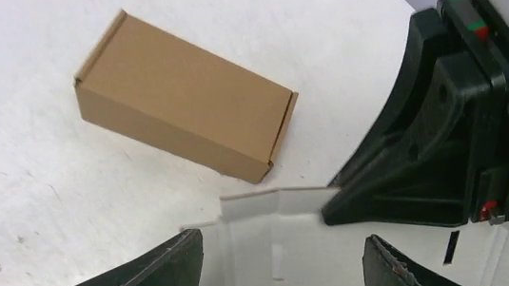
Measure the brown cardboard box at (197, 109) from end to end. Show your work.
Real span ~ 18.1 cm
Endpoints: (89, 58), (279, 148)
Span in the image = sqrt((279 - 89)**2 + (148 - 58)**2) = 210 px
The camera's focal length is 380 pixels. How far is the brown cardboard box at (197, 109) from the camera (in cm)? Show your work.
Depth = focal length * real span / span in the image = 380 * 18.1 / 210 = 32.8 cm
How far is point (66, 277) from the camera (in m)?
0.302
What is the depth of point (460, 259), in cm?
26.9
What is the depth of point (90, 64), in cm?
31.6
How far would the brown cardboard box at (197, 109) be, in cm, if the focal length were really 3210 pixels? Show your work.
Depth = focal length * real span / span in the image = 3210 * 18.1 / 210 = 276.7 cm
